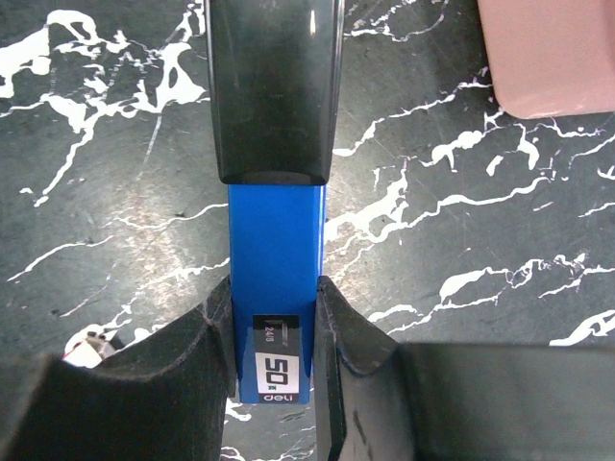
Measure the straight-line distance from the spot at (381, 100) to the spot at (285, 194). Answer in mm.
130mm
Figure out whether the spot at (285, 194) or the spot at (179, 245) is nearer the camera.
The spot at (285, 194)
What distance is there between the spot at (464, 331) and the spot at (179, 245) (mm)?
158mm
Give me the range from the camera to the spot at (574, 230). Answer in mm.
228mm
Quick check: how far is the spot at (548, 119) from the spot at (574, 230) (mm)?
62mm
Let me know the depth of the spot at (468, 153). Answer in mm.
216mm
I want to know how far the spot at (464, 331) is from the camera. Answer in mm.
227mm
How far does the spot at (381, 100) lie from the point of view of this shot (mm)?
208mm
